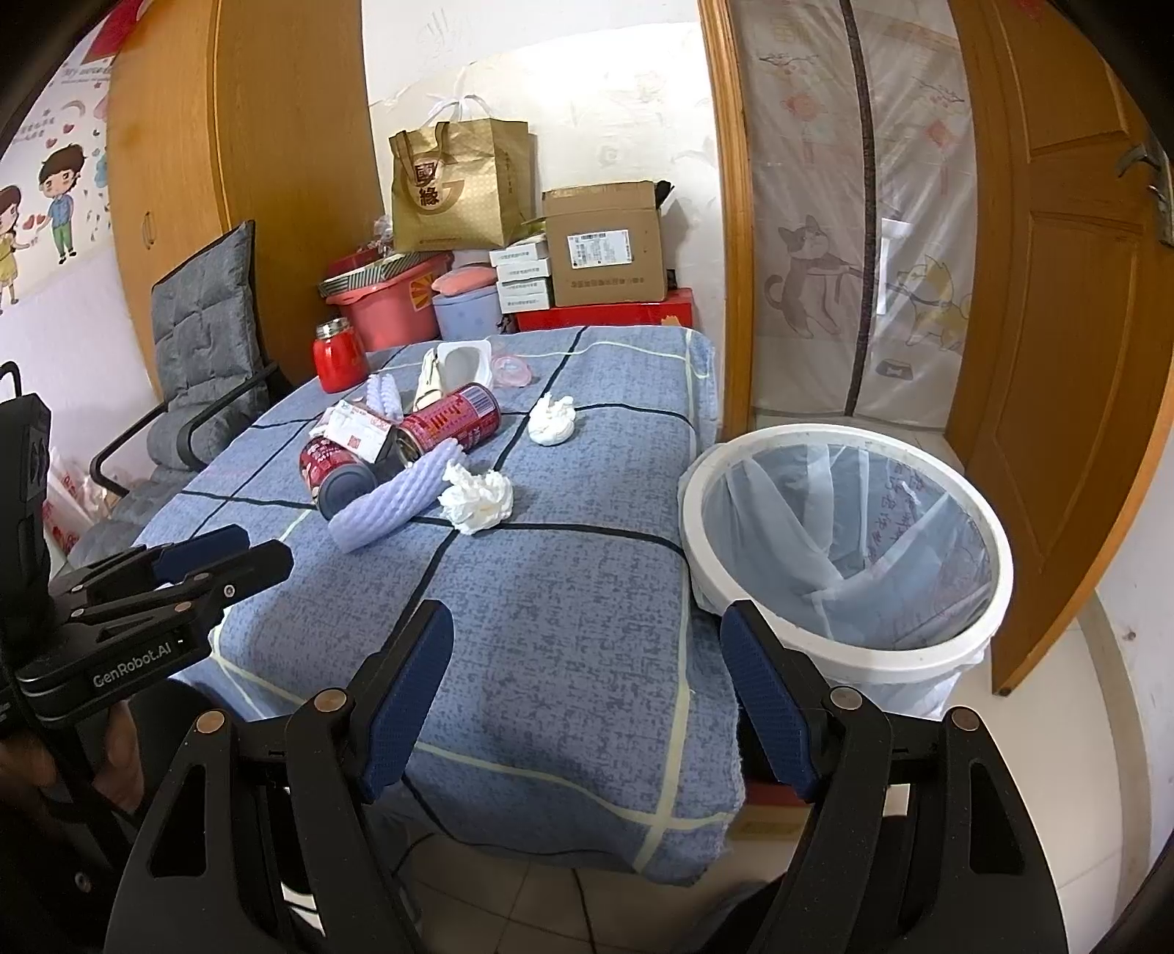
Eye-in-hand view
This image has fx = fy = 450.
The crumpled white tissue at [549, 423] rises 3.0cm from the table.
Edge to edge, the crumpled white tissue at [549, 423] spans 3.8cm.
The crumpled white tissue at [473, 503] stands 3.7cm high.
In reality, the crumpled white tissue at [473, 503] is 4.8cm wide.
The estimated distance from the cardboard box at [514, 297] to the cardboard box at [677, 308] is 36.5cm.
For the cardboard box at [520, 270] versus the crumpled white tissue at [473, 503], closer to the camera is the crumpled white tissue.
